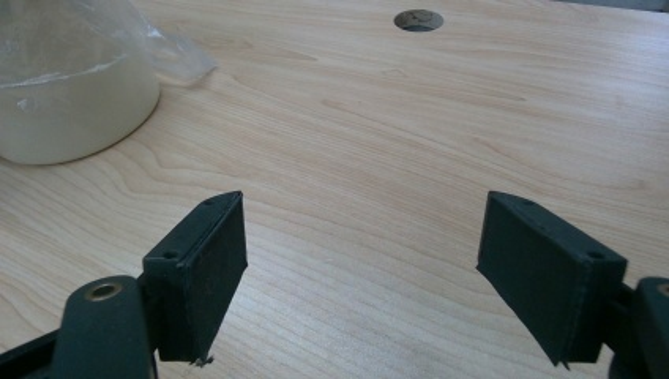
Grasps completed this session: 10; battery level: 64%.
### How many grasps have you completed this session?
I have completed 10 grasps this session.

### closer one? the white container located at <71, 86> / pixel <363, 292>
Pixel <363, 292>

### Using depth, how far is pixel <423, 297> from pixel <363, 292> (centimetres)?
2.9 cm

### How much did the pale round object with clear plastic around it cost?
I can't tell its price from what I see.

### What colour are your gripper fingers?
Black

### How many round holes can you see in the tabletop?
One

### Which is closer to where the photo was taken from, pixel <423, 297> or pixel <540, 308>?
Pixel <540, 308>

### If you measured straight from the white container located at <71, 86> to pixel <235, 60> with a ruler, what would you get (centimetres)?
14.4 cm

